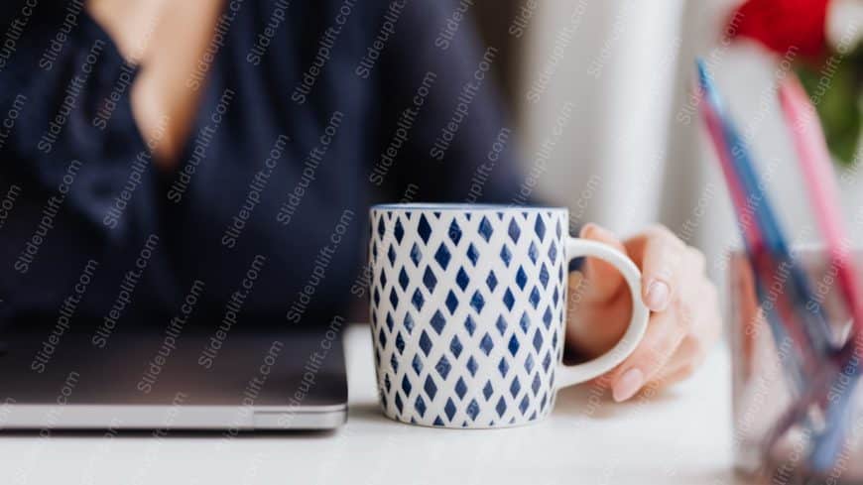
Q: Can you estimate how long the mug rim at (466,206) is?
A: 86 mm
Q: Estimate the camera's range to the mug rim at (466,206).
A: 619 mm
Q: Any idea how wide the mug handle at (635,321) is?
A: 36 mm
